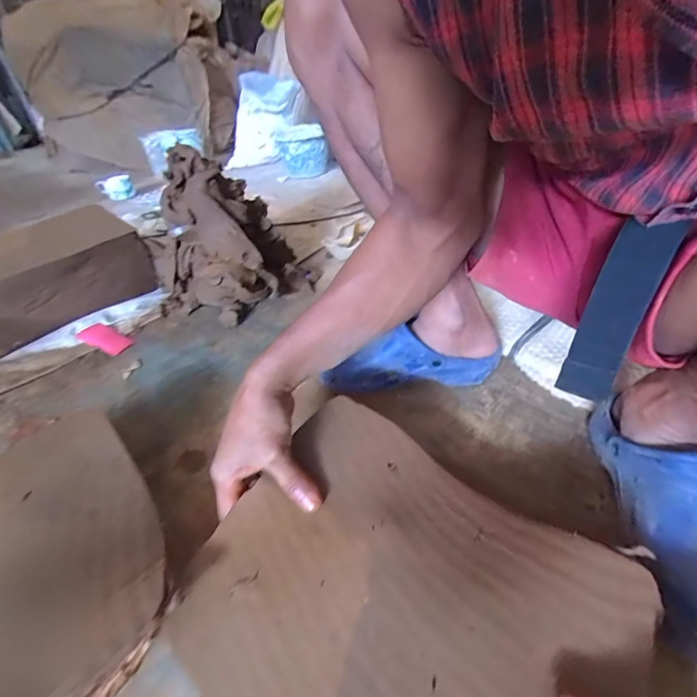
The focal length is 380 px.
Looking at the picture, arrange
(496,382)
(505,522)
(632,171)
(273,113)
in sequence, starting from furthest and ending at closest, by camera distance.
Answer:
(273,113)
(496,382)
(505,522)
(632,171)

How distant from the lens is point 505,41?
0.166 m

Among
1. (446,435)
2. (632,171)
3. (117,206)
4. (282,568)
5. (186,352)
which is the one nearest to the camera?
(632,171)

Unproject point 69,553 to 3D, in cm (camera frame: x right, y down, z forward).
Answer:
(-24.9, 18.3, 33.7)

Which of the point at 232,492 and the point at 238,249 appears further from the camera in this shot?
the point at 238,249

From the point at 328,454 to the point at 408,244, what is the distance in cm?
21.6

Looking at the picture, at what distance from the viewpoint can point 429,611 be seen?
0.901ft

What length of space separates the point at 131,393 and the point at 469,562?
52.5 cm

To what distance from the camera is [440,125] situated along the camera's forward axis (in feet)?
0.868

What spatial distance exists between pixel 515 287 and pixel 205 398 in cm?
45.2

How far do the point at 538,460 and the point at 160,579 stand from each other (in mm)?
402

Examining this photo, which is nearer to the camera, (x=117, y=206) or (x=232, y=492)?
(x=232, y=492)

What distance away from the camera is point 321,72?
36.0 centimetres

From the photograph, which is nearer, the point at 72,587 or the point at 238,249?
the point at 72,587

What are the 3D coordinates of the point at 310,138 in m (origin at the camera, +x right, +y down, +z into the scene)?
(-0.138, -0.770, 1.383)

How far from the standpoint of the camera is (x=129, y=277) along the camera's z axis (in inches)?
31.16

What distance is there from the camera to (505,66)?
0.174m

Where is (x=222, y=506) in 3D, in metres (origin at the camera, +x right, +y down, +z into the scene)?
(-0.115, 0.144, 0.344)

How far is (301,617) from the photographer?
27.4cm

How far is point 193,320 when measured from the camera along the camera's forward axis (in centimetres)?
74.4

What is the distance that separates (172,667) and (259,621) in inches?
4.56

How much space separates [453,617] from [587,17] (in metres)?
0.341

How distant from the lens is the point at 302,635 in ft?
0.873
